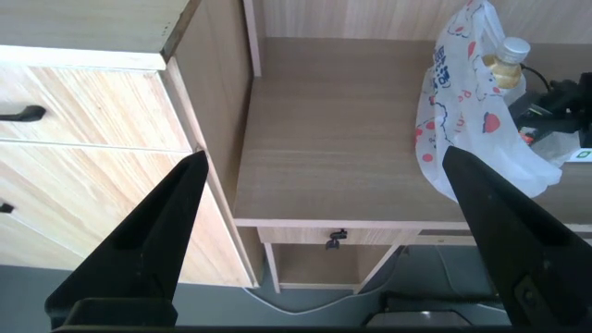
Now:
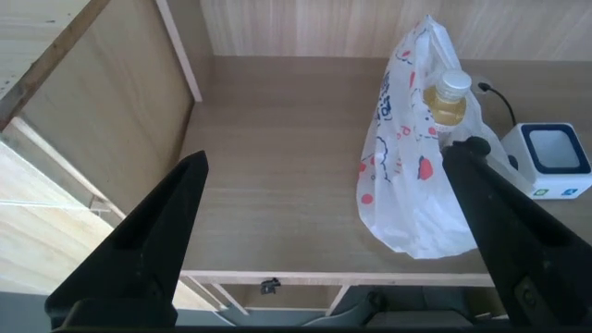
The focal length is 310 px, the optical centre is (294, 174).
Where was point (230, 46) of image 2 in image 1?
[283, 28]
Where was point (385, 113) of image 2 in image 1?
[442, 82]
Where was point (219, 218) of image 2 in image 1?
[292, 176]
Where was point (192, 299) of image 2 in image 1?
[235, 271]
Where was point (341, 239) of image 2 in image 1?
[405, 193]
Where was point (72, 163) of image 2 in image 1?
[193, 107]
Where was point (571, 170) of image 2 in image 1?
out of view
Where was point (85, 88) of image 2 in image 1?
[201, 44]
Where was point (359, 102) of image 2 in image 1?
[406, 78]
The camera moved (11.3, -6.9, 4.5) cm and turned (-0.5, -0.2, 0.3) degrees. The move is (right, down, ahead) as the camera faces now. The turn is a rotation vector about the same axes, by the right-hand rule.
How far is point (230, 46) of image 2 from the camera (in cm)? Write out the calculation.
In image 1: (283, 28)
Lens distortion: small
Without the rotation = (283, 28) rotated by (0.5, 0.2, -0.3) degrees = (283, 25)
Disparity in x = 283 − 230 = 53 px
Pixels from centre = 283 − 294 = -11 px
Depth = (focal length × move right − pixels from centre × move ahead) / disparity = (310 × 11.3 − (-11) × 4.5) / 53 = (3503 − (-49.5)) / 53 = 3552.5 / 53 = 67.0 cm
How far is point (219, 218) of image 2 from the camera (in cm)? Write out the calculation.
In image 1: (292, 176)
Lens distortion: small
Without the rotation = (292, 176) rotated by (0.5, 0.2, -0.3) degrees = (293, 173)
Disparity in x = 293 − 219 = 74 px
Pixels from centre = 293 − 294 = -1 px
Depth = (focal length × move right − pixels from centre × move ahead) / disparity = (310 × 11.3 − (-1) × 4.5) / 74 = (3503 − (-4.5)) / 74 = 3507.5 / 74 = 47.4 cm
